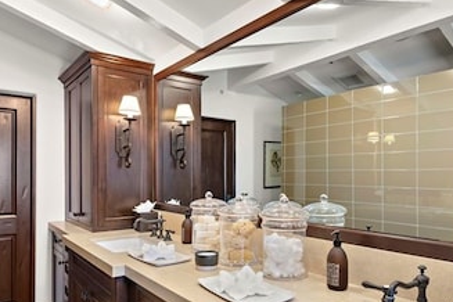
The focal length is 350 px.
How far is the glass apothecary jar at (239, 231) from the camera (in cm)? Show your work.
Opposite edges: (238, 195), (240, 266)
True size ≈ 34.9 cm
Size in pixels = √((240 - 238)² + (266 - 195)²) = 71 px
Distance from the camera = focal length × true size / size in pixels = 350 × 34.9 / 71 = 172.0 cm
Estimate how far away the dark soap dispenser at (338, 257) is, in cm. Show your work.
Opposite edges: (337, 231), (336, 291)
True size ≈ 22.4 cm
Size in pixels = √((337 - 336)² + (291 - 231)²) = 60 px
Distance from the camera = focal length × true size / size in pixels = 350 × 22.4 / 60 = 130.7 cm
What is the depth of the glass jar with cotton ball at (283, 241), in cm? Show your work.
Opposite edges: (283, 193), (283, 279)
True size ≈ 36.6 cm
Size in pixels = 279 - 193 = 86 px
Distance from the camera = focal length × true size / size in pixels = 350 × 36.6 / 86 = 149.0 cm
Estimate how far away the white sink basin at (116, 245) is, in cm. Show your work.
Opposite edges: (97, 245), (143, 240)
True size ≈ 32.7 cm
Size in pixels = √((143 - 97)² + (245 - 240)²) = 46 px
Distance from the camera = focal length × true size / size in pixels = 350 × 32.7 / 46 = 248.8 cm
